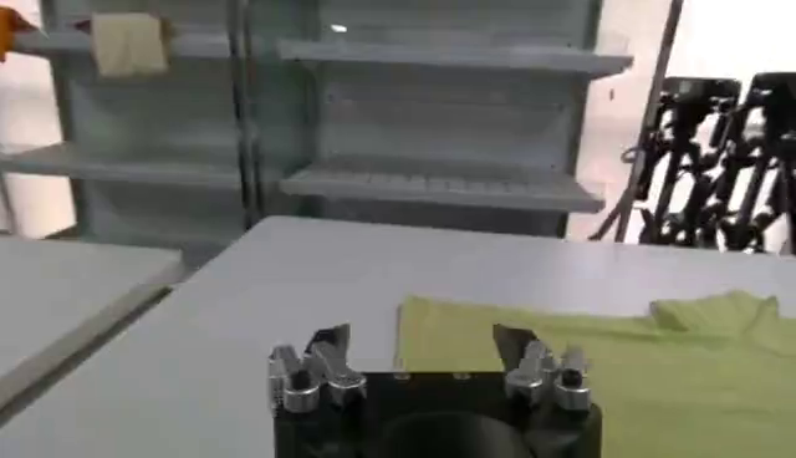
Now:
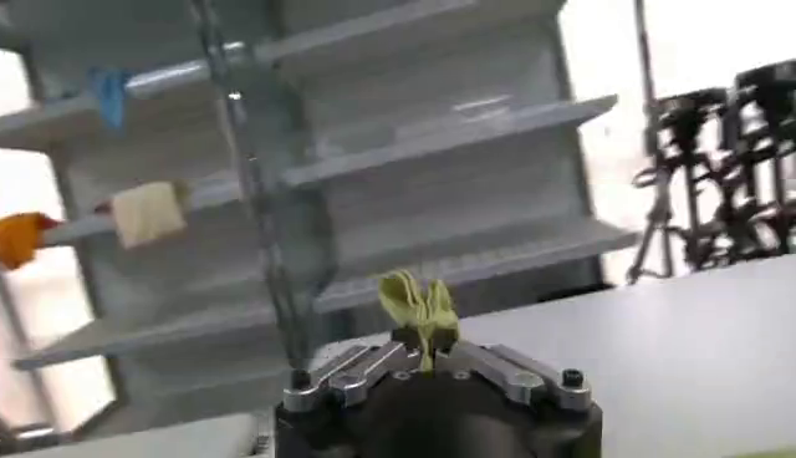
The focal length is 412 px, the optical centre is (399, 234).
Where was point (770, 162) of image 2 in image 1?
[752, 170]
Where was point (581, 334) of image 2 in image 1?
[498, 265]
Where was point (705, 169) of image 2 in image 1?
[690, 160]
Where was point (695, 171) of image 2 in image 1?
[682, 159]
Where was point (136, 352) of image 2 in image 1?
[100, 184]
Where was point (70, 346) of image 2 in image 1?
[37, 160]
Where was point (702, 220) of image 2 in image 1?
[669, 210]
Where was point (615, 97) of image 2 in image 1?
[631, 59]
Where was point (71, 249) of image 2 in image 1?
[47, 64]
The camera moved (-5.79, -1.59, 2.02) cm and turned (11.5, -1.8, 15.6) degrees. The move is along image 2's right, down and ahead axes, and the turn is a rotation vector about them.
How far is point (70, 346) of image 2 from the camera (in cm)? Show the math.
Same point in image 1: (37, 160)
Lens distortion: small
Corrected for the turn = (37, 160) rotated by (-11.5, 1.8, -15.6) degrees = (61, 339)
Disparity in x = 61 - 70 = -9 px, too small to triangulate
Depth by eye: about 124.9 cm
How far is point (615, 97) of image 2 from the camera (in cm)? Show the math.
Same point in image 1: (631, 59)
Lens distortion: small
Corrected for the turn = (631, 59) rotated by (-11.5, 1.8, -15.6) degrees = (588, 94)
Disparity in x = 588 - 615 = -27 px
Pixels from centre = 588 - 399 = 189 px
Depth = (focal length * move right - pixels from centre * move ahead) / disparity = (412 * (-5.79) - 189 * 2.02) / (-27) = (-2385.48 - 381.78) / (-27) = -2767.26 / (-27) = 102.5 cm
